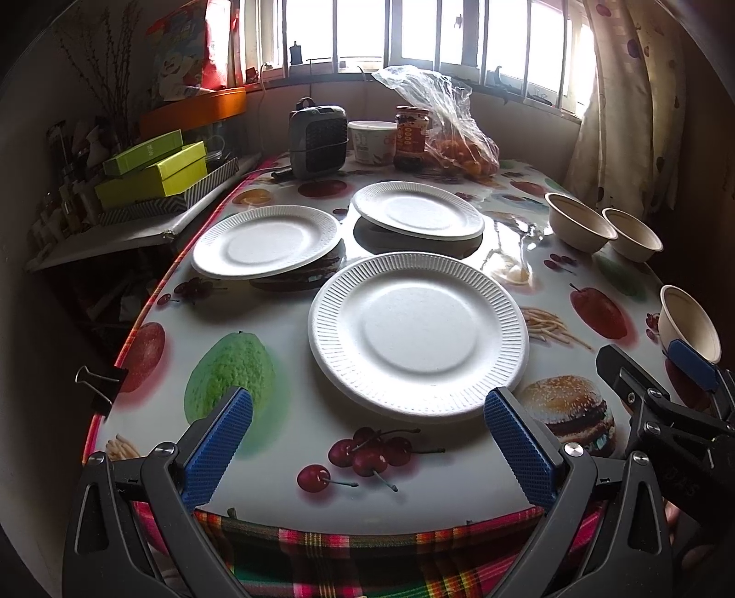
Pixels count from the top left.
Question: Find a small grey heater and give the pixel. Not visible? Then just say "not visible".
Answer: x=317, y=140

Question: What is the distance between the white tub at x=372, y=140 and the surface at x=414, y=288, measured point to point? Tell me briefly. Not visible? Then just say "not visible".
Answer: About 407mm.

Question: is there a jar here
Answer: yep

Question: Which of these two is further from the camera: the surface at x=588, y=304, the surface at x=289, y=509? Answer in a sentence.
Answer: The surface at x=588, y=304 is the farther one.

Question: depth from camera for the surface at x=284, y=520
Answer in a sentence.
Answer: It's roughly 122mm from the lens.

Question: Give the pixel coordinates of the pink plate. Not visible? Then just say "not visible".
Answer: not visible

